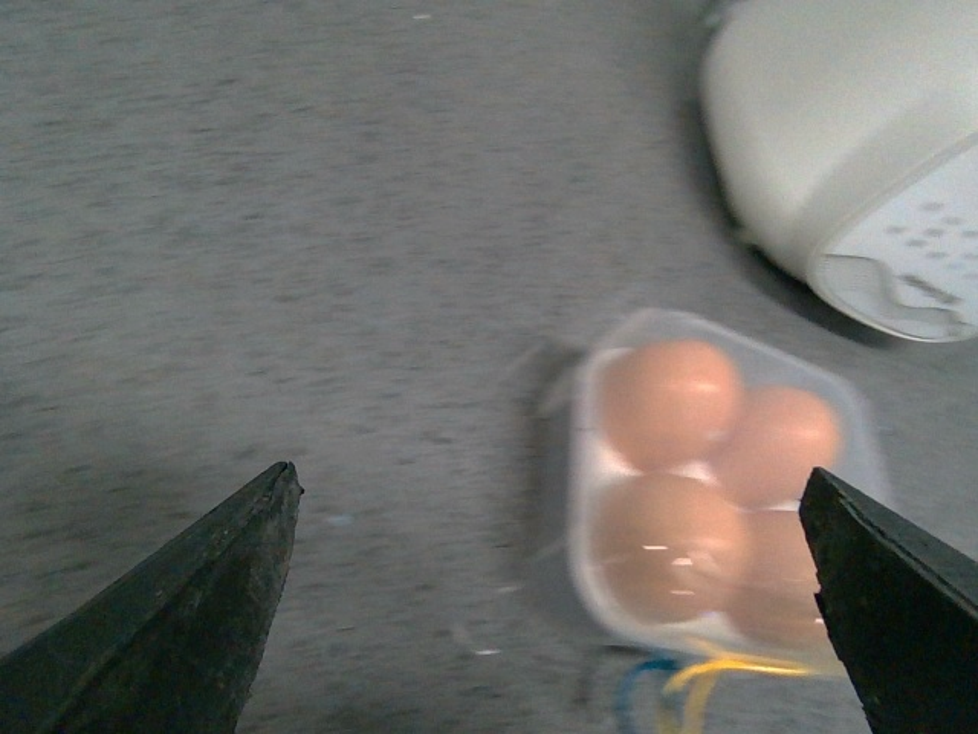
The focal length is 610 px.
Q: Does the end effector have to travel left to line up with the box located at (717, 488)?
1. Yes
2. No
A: 2. No
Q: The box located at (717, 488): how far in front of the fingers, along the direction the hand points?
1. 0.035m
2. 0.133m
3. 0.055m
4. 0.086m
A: 3. 0.055m
